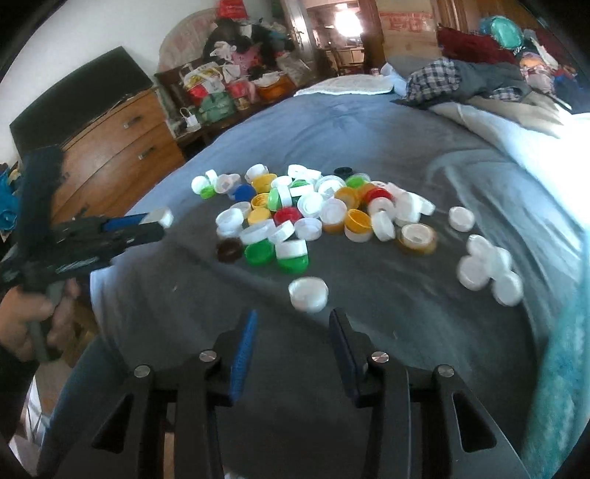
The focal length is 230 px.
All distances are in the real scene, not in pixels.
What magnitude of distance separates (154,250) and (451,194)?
0.43 metres

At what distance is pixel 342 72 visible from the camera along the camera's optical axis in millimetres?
2838

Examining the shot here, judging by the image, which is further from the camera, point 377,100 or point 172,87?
point 172,87

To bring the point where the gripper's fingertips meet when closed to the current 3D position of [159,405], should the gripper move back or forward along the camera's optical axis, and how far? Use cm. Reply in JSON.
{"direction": "back", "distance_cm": 7.6}

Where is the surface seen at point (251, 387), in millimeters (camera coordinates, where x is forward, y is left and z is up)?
(147, 29, -99)

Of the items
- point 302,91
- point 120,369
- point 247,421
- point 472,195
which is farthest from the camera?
point 302,91

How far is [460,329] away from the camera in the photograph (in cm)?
14.0

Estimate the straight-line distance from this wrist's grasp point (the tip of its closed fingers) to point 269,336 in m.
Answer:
0.06

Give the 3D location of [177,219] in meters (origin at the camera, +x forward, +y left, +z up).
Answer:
(0.332, 0.183, 0.057)

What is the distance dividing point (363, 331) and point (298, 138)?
0.42 metres

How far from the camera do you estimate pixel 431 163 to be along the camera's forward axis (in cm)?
30.2

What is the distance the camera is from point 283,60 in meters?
1.36

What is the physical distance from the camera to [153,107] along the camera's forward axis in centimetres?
78.0

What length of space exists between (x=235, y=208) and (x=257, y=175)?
0.340 ft

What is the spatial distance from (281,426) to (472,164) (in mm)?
470

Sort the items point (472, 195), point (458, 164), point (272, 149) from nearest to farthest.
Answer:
1. point (472, 195)
2. point (458, 164)
3. point (272, 149)

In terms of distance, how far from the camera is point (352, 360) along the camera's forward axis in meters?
0.07

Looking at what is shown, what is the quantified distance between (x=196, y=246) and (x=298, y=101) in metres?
0.71

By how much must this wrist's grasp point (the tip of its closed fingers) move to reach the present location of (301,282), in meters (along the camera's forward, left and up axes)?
(0.056, -0.008, 0.013)

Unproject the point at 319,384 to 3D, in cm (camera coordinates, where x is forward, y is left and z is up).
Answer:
(14.0, -2.0, -9.1)

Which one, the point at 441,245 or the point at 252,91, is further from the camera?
the point at 252,91

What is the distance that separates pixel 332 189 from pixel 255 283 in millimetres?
143

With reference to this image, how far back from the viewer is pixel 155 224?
0.19 m

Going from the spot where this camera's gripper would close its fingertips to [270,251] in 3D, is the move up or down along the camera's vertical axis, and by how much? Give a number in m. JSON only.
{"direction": "up", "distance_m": 0.040}

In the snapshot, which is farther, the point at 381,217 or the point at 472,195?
the point at 472,195

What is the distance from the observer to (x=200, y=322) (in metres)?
0.19

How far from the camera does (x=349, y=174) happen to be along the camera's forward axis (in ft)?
1.00
